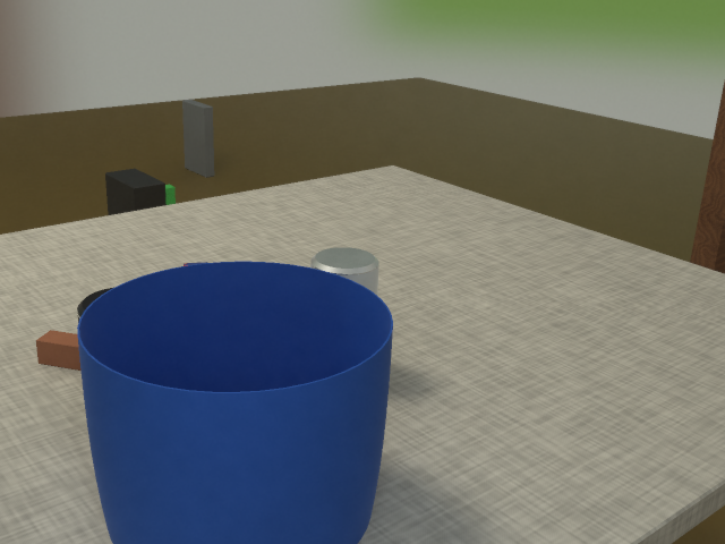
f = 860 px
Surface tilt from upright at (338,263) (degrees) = 88
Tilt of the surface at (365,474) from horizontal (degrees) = 86
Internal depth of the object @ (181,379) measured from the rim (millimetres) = 150
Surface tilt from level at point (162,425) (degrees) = 89
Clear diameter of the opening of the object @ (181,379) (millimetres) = 216
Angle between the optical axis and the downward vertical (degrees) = 69
